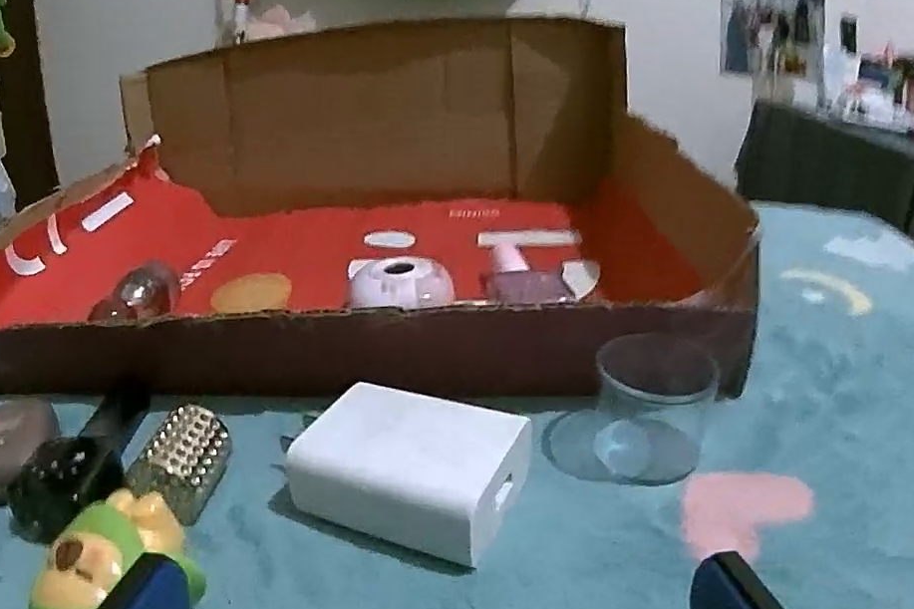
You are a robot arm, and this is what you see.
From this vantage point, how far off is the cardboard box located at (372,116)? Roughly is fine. 41 cm.
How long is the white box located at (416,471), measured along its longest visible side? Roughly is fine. 6 cm.
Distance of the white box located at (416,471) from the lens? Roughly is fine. 16 cm.
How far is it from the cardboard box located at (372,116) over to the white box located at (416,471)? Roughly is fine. 34 cm.
